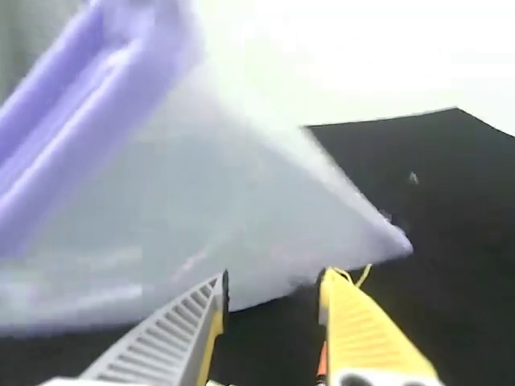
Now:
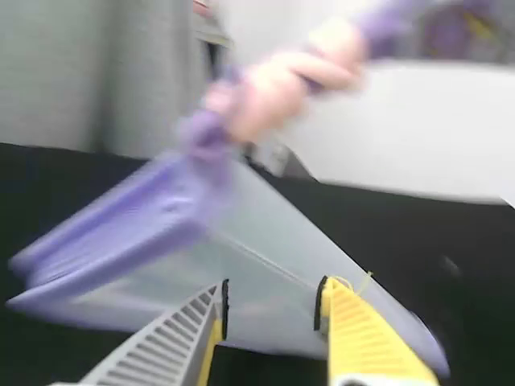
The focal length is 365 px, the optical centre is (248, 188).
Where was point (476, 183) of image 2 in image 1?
[437, 99]
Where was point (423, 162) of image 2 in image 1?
[381, 92]
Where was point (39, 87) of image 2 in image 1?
out of view
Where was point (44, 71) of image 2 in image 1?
out of view
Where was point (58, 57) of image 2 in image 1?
out of view
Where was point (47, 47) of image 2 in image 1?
out of view
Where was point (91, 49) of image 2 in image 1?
out of view
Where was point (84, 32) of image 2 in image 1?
out of view
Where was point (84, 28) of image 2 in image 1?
out of view
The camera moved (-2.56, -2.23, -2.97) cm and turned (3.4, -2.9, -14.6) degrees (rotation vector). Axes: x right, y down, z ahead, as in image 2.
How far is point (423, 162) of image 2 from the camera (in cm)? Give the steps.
In image 1: (381, 92)
Lens distortion: small
Corrected for the turn = (381, 92) rotated by (-3.4, 2.9, 14.6) degrees = (418, 152)
Disparity in y = 152 - 162 = -10 px
Pixels from centre = 152 - 188 = -36 px
Depth = (focal length * move down - pixels from centre * move ahead) / disparity = (365 * (-2.23) - (-36) * (-2.97)) / (-10) = (-813.95 - 106.92) / (-10) = -920.87 / (-10) = 92.1 cm
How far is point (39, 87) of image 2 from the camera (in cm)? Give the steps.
In image 1: out of view, so can't triangulate
Depth by eye ~ 51.9 cm
